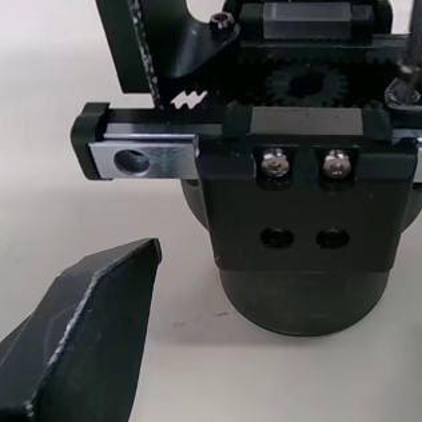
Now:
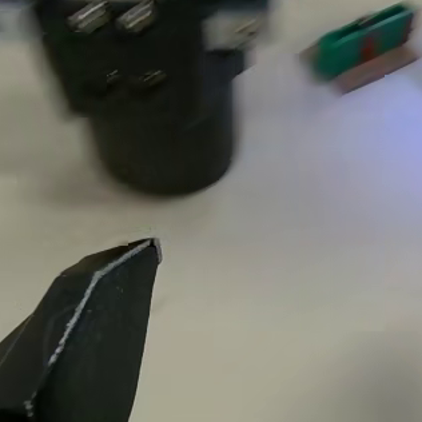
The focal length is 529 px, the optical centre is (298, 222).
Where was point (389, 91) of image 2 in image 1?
out of view
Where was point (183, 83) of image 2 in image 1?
[374, 238]
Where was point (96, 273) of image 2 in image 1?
on the gripper
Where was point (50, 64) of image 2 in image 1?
[214, 216]
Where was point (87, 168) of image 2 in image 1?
[212, 293]
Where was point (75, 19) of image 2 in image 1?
[256, 168]
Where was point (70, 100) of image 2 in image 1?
[229, 253]
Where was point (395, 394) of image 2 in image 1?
out of view
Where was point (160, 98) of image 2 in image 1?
[341, 253]
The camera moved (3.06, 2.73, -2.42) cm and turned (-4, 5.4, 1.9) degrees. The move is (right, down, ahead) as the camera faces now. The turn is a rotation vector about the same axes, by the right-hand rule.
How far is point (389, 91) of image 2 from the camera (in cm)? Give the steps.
In image 1: out of view, so can't triangulate
Depth ~ 19.6 cm
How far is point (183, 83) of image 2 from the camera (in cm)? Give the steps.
In image 1: (374, 238)
Lens distortion: small
Corrected for the turn = (374, 238) rotated by (4, -5.4, -1.9) degrees = (324, 199)
Parallax in x = 324 - 183 = 141 px
Pixels from centre = 324 - 298 = 26 px
Depth = (focal length * move right - pixels from centre * move ahead) / parallax = (529 * 3.06 - 26 * (-2.42)) / 141 = (1618.74 - (-62.92)) / 141 = 1681.66 / 141 = 11.9 cm
